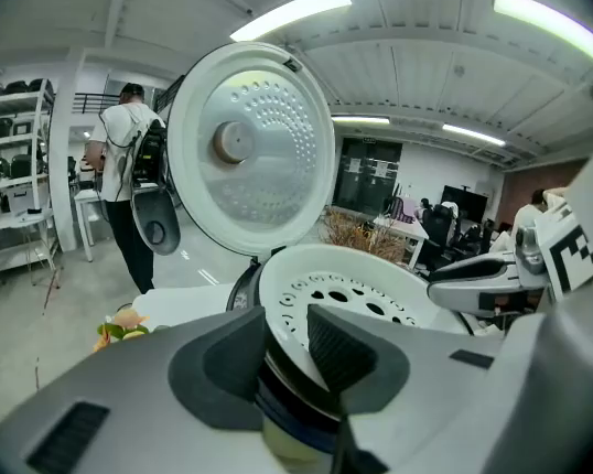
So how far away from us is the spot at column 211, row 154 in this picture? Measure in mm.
135 mm

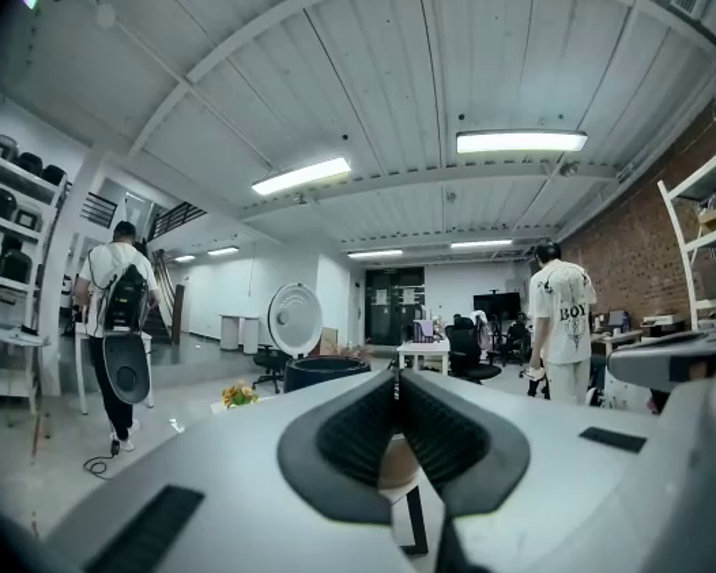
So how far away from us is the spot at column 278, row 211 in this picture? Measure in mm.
3048 mm

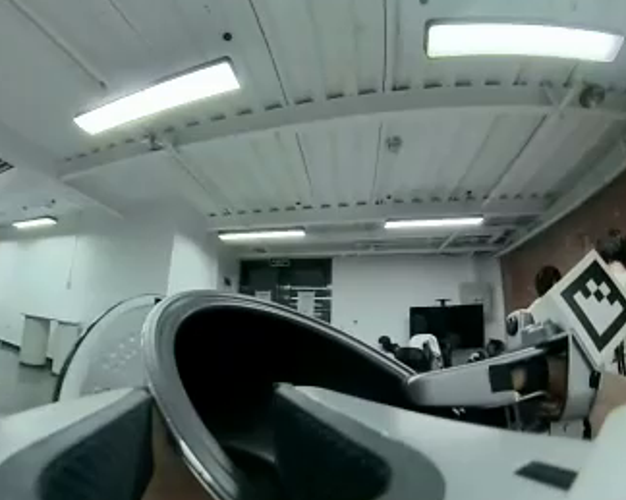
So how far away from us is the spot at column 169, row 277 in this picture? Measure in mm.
3179 mm

